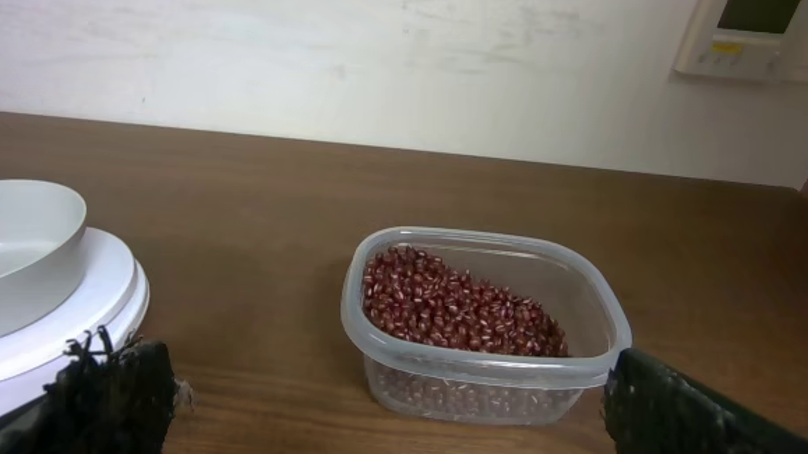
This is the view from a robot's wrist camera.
Which is closer to the gripper's fingertips, the container at column 438, row 383 or the bowl at column 17, row 215? Use a full sentence.
Answer:
In the comparison of the container at column 438, row 383 and the bowl at column 17, row 215, the gripper's nearest is the container.
